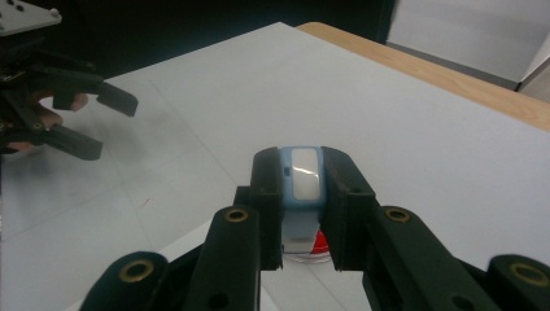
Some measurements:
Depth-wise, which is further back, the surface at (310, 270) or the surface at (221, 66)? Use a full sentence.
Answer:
Between the surface at (221, 66) and the surface at (310, 270), the one that lies farther from the camera is the surface at (221, 66).
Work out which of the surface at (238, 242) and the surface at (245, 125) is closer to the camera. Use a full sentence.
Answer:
Between the surface at (238, 242) and the surface at (245, 125), the one more in the foreground is the surface at (238, 242).
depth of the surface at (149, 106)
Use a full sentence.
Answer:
The distance between the camera and the surface at (149, 106) comes out to 39 centimeters.
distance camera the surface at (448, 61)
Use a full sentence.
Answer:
Measured from the camera, the surface at (448, 61) is 147 centimeters away.
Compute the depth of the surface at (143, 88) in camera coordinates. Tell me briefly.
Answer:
The depth of the surface at (143, 88) is 42 centimeters.
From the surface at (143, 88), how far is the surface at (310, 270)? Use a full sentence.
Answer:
The surface at (310, 270) lies at a distance from the surface at (143, 88) of about 36 centimeters.
